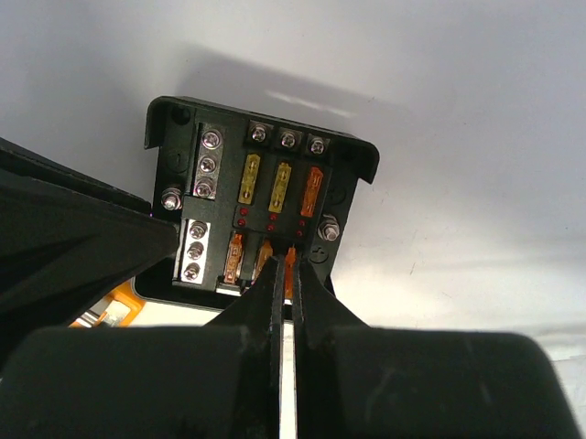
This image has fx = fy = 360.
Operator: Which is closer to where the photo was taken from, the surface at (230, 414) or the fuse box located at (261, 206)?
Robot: The surface at (230, 414), by the look of it.
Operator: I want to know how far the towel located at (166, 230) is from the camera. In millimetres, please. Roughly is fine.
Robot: The camera can't see the towel from here.
